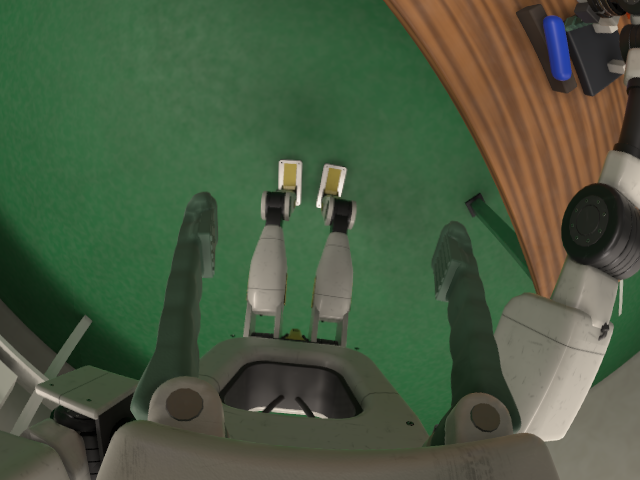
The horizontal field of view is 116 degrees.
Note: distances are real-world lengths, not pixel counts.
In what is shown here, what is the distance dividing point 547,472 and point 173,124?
5.267 ft

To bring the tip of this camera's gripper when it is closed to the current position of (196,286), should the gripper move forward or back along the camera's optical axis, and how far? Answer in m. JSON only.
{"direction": "back", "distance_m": 0.066}

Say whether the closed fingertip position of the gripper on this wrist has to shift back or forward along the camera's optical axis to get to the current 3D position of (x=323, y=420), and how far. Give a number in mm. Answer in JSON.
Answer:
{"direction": "forward", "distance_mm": 218}

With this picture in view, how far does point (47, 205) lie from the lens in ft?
5.004

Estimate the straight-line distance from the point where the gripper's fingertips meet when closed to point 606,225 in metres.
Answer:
0.318

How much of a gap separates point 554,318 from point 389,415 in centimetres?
27.1

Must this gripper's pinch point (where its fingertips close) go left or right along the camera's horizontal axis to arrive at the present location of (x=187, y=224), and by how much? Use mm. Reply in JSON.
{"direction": "left", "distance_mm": 69}

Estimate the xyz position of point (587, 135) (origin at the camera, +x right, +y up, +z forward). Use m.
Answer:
(0.648, 0.253, 0.546)

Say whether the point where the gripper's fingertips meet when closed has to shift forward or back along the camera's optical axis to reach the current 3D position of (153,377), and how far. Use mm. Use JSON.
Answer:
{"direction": "back", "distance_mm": 107}

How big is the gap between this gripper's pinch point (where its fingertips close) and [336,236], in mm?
755

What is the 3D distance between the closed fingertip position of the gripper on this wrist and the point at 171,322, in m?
0.107

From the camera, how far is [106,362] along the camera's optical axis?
230.0 centimetres

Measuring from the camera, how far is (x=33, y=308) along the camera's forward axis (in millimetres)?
2021

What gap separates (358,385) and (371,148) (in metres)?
1.120

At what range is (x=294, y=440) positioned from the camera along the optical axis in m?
0.342

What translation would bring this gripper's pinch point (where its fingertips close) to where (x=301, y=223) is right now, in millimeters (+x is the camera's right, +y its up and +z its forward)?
(-99, 78, 1417)

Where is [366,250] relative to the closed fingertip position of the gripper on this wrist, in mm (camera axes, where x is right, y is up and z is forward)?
(241, -61, 1494)

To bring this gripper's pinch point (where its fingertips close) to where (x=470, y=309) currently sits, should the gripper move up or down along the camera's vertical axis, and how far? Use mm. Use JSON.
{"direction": "down", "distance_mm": 32}

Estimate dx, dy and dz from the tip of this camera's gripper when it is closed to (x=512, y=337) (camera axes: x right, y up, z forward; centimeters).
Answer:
(24.9, -13.5, 17.6)

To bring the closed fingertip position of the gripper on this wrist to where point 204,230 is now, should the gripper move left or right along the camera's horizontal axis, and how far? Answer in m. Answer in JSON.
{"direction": "left", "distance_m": 0.057}
